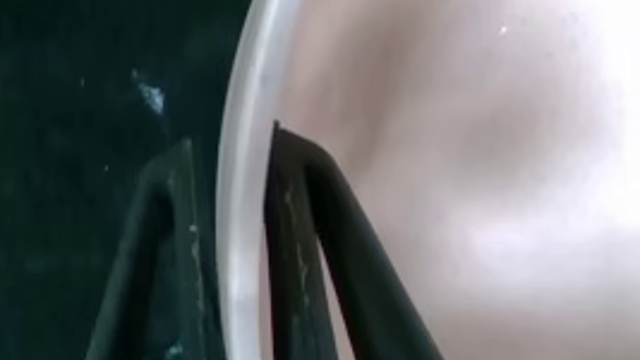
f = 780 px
point <492, 51> camera depth	14 cm
point <116, 6> camera depth	13 cm
point <1, 250> camera depth	14 cm
point <547, 90> camera depth	14 cm
